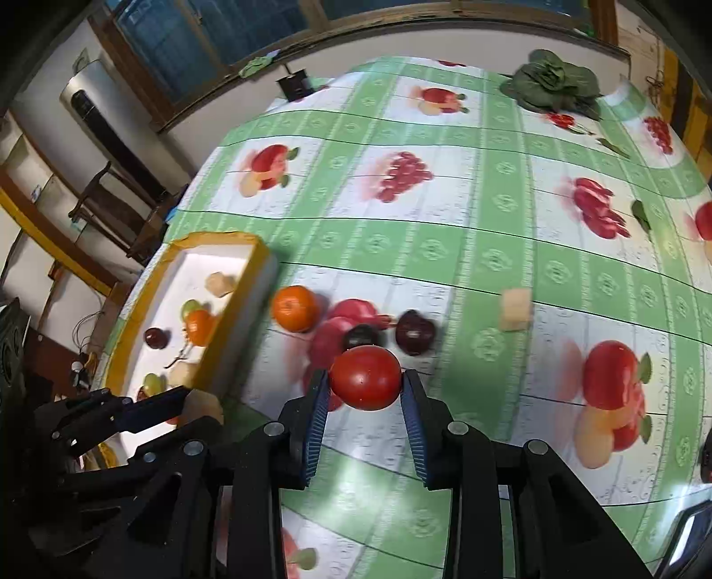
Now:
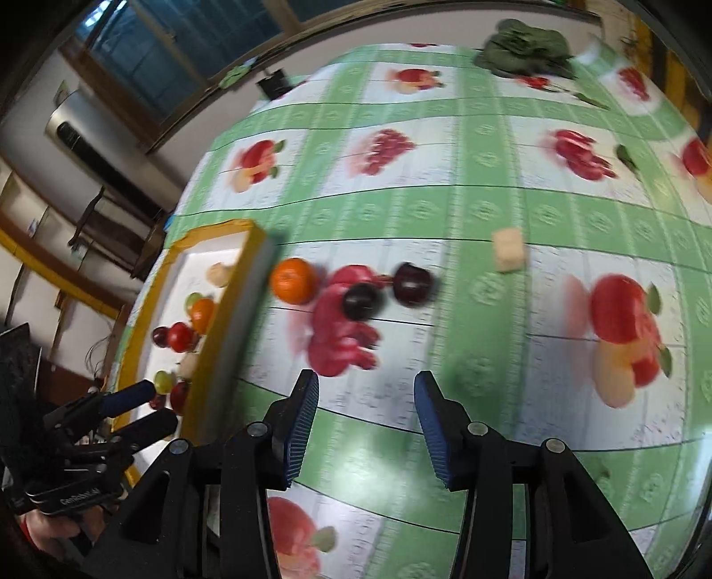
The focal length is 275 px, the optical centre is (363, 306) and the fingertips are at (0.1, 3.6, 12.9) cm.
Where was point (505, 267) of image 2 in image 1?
[509, 327]
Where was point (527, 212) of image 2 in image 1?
[537, 267]
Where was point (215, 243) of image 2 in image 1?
[217, 250]
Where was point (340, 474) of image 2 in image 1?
[325, 503]
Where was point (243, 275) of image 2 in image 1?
[243, 294]
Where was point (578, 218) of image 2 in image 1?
[586, 278]
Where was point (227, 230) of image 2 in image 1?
[230, 241]
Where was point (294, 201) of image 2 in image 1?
[301, 217]
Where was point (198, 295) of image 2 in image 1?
[195, 302]
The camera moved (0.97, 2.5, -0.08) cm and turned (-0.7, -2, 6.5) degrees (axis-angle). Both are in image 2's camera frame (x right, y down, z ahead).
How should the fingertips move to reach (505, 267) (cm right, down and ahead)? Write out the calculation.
Match in image 1: (509, 327)
Lens distortion: too large to triangulate
Estimated depth: about 15.6 cm
Right of the camera: about 9.0 cm
Down from the camera: about -2.4 cm
Offset = (right, down, depth) - fingertips = (9.0, -2.4, 15.6) - (0.1, 3.6, 12.9) = (8.9, -6.0, 2.7) cm
Is that point where the fingertips would close? no
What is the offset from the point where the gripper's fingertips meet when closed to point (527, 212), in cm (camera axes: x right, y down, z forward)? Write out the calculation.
Match in image 1: (537, 267)
Lens distortion: too large to triangulate
Estimated depth: about 17.6 cm
Right of the camera: about 12.8 cm
Down from the camera: about -7.3 cm
Offset = (right, down, depth) - fingertips = (12.8, -7.3, 17.6) - (0.1, 3.6, 12.9) = (12.7, -10.9, 4.7) cm
Is that point where the fingertips would close? no
